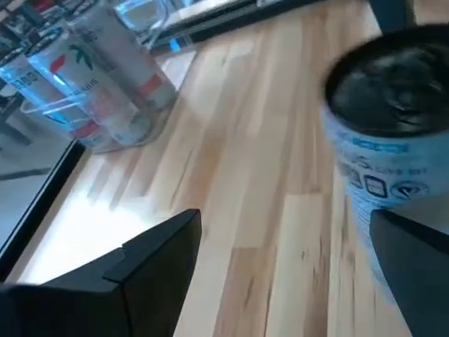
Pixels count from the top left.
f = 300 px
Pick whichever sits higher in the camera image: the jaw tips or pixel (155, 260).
In the camera image, the jaw tips appear higher than pixel (155, 260).

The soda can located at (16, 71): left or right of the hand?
Compared with the jaws, the soda can located at (16, 71) is off to the left.

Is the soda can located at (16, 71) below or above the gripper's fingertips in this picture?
In the picture, the soda can located at (16, 71) is above the gripper's fingertips.

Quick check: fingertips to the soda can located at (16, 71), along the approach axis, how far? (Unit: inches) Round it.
Ignoring sideways offset, the soda can located at (16, 71) is ahead of the fingertips along the gripper's pointing direction by 11 inches.

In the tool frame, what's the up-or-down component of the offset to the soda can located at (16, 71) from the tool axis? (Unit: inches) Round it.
In the wrist view, the vertical jog that puts the tool tip in line with the soda can located at (16, 71) is 2 inches up.

